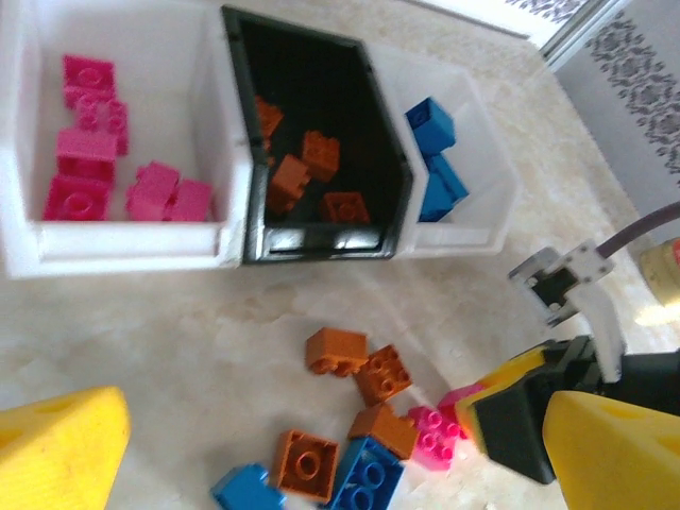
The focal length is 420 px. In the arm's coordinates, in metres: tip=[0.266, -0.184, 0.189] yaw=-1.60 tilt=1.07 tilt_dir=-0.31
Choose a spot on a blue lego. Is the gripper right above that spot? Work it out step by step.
Blue lego: at (369, 472)
Spot straight below the gripper: (189, 468)
Gap right in the picture: about 0.104 m
Gap up in the picture: about 0.001 m
Picture right, in the arm's axes = (cos(yaw), sin(yaw)) = (cos(-1.60), sin(-1.60)) = (-0.029, -1.000)
Picture up, in the arm's axes = (-sin(yaw), cos(yaw)) = (1.000, -0.029)
Move = gap right * picture right + gap up * picture up = 0.104 * (-0.029, -1.000) + 0.001 * (1.000, -0.029) = (-0.002, -0.104) m
New position = tip + move = (0.266, -0.184) + (-0.002, -0.104) = (0.264, -0.288) m
Length of the move = sqrt((-0.002)^2 + (-0.104)^2) = 0.104 m
Lined up (within 0.02 m)? 0.104 >= 0.02, so no
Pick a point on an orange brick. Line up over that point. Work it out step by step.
Orange brick: at (305, 461)
Spot straight below the gripper: (189, 468)
Gap right in the picture: about 0.061 m
Gap up in the picture: about 0.005 m
Picture right, in the arm's axes = (cos(yaw), sin(yaw)) = (cos(-1.60), sin(-1.60)) = (-0.029, -1.000)
Picture up, in the arm's axes = (-sin(yaw), cos(yaw)) = (1.000, -0.029)
Move = gap right * picture right + gap up * picture up = 0.061 * (-0.029, -1.000) + 0.005 * (1.000, -0.029) = (0.003, -0.061) m
New position = tip + move = (0.266, -0.184) + (0.003, -0.061) = (0.269, -0.245) m
Length of the move = sqrt(0.003^2 + (-0.061)^2) = 0.061 m
Already lined up (within 0.02 m)? 0.061 >= 0.02, so no
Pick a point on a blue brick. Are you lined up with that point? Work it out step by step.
Blue brick: at (430, 122)
Spot straight below the gripper: (189, 468)
Gap right in the picture: about 0.146 m
Gap up in the picture: about 0.275 m
Picture right, in the arm's axes = (cos(yaw), sin(yaw)) = (cos(-1.60), sin(-1.60)) = (-0.029, -1.000)
Picture up, in the arm's axes = (-sin(yaw), cos(yaw)) = (1.000, -0.029)
Move = gap right * picture right + gap up * picture up = 0.146 * (-0.029, -1.000) + 0.275 * (1.000, -0.029) = (0.271, -0.154) m
New position = tip + move = (0.266, -0.184) + (0.271, -0.154) = (0.537, -0.338) m
Length of the move = sqrt(0.271^2 + (-0.154)^2) = 0.312 m
Lined up (within 0.02 m)? 0.312 >= 0.02, so no
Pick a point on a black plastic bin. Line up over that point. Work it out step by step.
Black plastic bin: at (312, 73)
Spot straight below the gripper: (189, 468)
Gap right in the picture: about 0.038 m
Gap up in the picture: about 0.298 m
Picture right, in the arm's axes = (cos(yaw), sin(yaw)) = (cos(-1.60), sin(-1.60)) = (-0.029, -1.000)
Picture up, in the arm's axes = (-sin(yaw), cos(yaw)) = (1.000, -0.029)
Move = gap right * picture right + gap up * picture up = 0.038 * (-0.029, -1.000) + 0.298 * (1.000, -0.029) = (0.297, -0.047) m
New position = tip + move = (0.266, -0.184) + (0.297, -0.047) = (0.563, -0.231) m
Length of the move = sqrt(0.297^2 + (-0.047)^2) = 0.301 m
Already lined up (within 0.02 m)? 0.301 >= 0.02, so no
